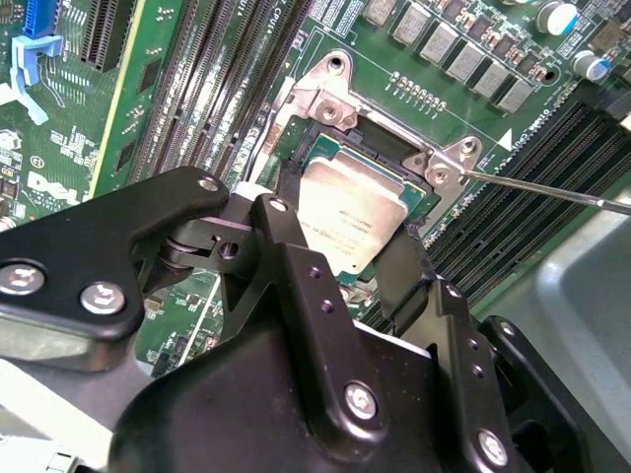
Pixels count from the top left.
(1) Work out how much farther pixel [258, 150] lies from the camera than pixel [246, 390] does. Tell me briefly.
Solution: It's 8.2cm deeper.
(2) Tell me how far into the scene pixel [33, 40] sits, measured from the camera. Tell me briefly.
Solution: Around 11.5cm.
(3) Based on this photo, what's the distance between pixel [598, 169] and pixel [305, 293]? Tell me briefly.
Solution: 12.9cm or so.
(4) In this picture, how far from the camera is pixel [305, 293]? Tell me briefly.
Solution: Estimated at 7.7cm.
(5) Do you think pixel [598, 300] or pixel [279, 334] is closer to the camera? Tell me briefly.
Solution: Looks like pixel [279, 334].
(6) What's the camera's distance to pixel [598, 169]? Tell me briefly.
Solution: Close to 14.2cm.
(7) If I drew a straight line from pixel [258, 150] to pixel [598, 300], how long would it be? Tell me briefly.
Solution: It's about 13.9cm.
